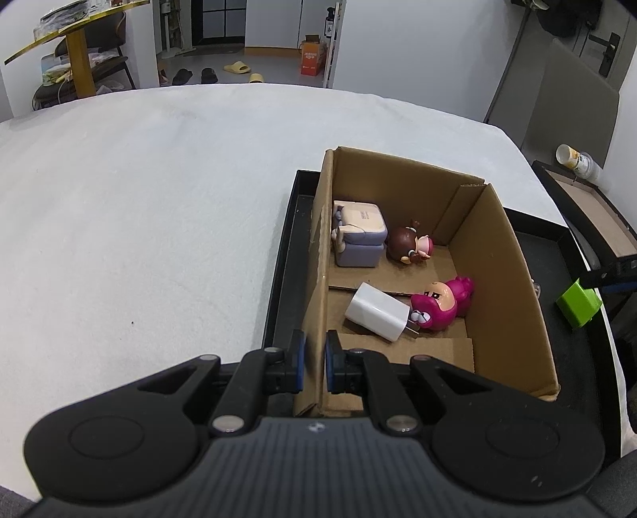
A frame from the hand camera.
please estimate depth for the point at (238, 37)
Give it in inches. Use a full sentence.
=> Relative to the camera, the point at (238, 37) sits at a depth of 89.4 inches.
What's the depth to the point at (462, 329), in inches? Use a full sentence.
=> In this image, the depth of the point at (462, 329) is roughly 9.4 inches.
What is the depth value of the point at (392, 475), in inches? Use a full sentence.
=> From the viewpoint of this photo, the point at (392, 475) is 1.7 inches away.
How far does the point at (130, 233) lie from the point of view of this shot, in inches? Use a full sentence.
=> The image puts the point at (130, 233) at a depth of 10.8 inches.
Please report the distance between the lens and the point at (557, 212). Give it in inches. Use a full sentence.
=> The estimated depth of the point at (557, 212) from the camera is 15.9 inches.
What's the range from the camera to the point at (73, 254), in inches? Tell me briefly.
=> The depth of the point at (73, 254) is 9.7 inches.
